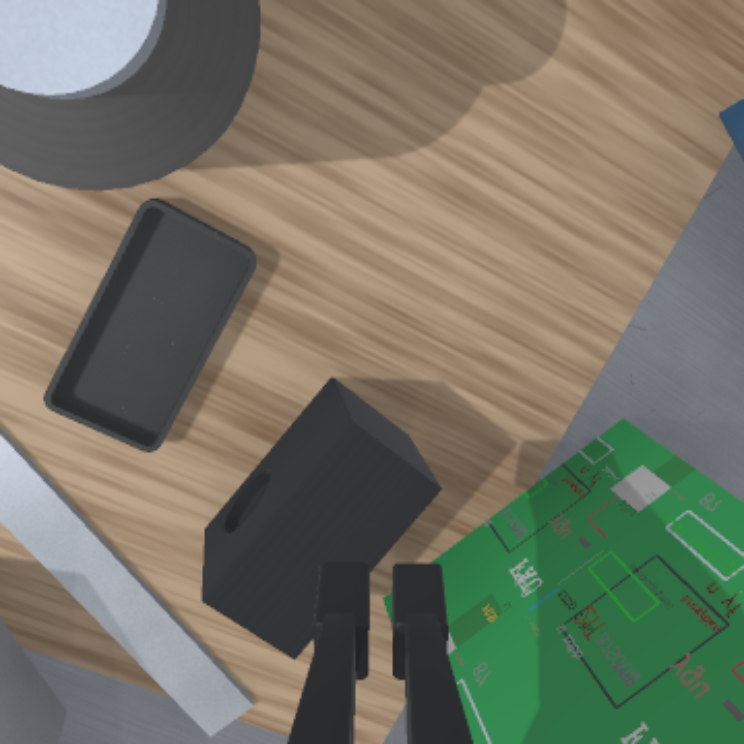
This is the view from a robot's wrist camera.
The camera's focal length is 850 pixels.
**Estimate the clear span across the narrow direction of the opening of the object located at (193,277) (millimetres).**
30 millimetres

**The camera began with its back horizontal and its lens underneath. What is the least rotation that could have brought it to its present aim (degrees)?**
18°

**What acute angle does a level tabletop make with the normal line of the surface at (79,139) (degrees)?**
34°

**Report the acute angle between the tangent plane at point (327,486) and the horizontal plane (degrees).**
0°

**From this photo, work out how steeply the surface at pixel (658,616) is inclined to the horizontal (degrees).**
90°

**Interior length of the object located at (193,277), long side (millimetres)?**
60 millimetres

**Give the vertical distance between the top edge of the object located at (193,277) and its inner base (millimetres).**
8 millimetres

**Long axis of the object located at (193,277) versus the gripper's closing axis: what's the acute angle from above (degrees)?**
60°

